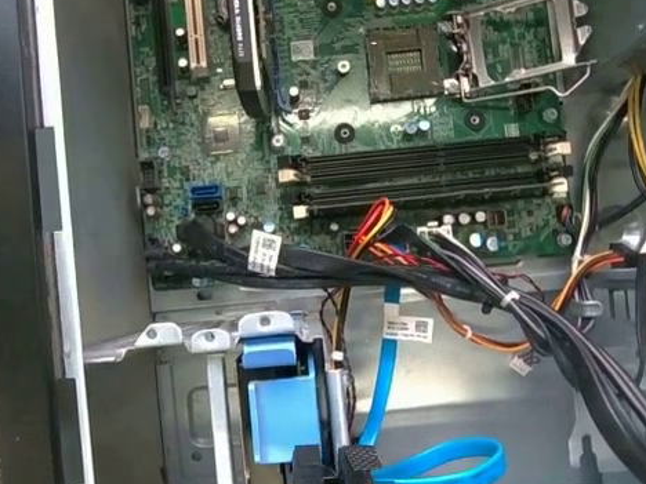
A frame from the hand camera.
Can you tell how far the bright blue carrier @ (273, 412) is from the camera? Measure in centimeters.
17.0 cm from the camera.
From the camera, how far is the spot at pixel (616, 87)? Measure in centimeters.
The camera is 32.9 cm from the spot at pixel (616, 87).
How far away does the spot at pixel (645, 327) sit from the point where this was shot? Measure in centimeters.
Approximately 24.2 cm.
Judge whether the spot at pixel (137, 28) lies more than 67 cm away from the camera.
no
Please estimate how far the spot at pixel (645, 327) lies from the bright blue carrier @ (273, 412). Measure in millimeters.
approx 172 mm
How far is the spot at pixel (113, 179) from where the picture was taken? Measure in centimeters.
I'd say 26.4 cm.
